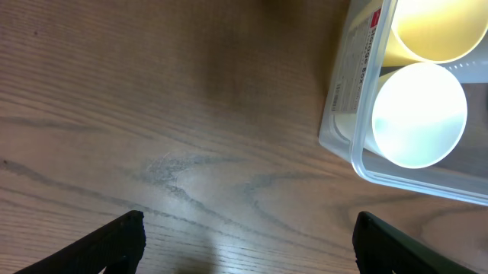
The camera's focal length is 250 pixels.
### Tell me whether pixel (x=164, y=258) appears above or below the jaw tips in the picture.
below

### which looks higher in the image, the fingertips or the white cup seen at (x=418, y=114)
the white cup seen at (x=418, y=114)

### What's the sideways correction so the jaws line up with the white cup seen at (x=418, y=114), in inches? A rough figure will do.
right 5 in

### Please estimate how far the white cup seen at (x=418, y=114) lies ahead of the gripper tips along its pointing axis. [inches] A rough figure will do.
4 in

